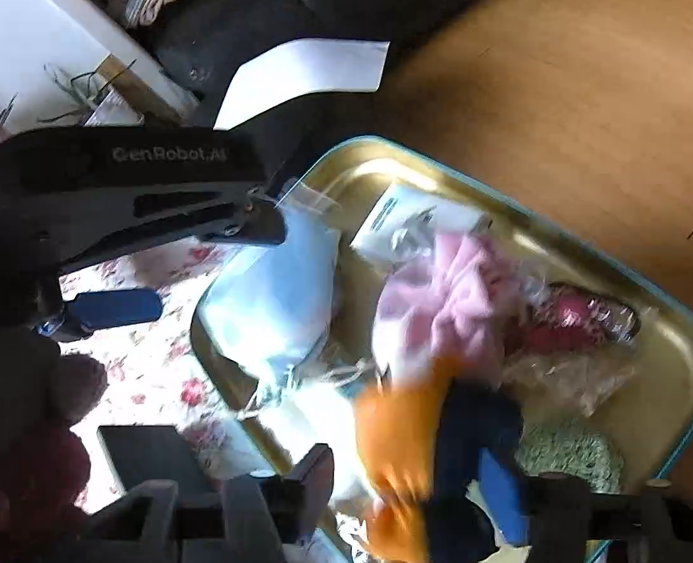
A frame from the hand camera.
[INFO] nearest to cam (point <620, 430>|point <154, 361>): point <620, 430>
[INFO] point <534, 502> range from camera: 3.4 inches
[INFO] lens-to-point <335, 518> distance: 8.7 inches
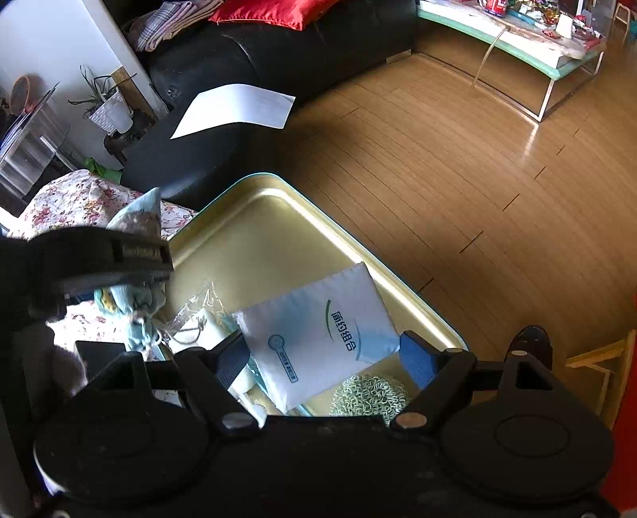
[INFO] nearest to cam (point <423, 71>|point <304, 369>): point <304, 369>
[INFO] point <321, 152> range from camera: 32.0 inches
[INFO] lens-to-point <210, 432> distance: 2.2 inches
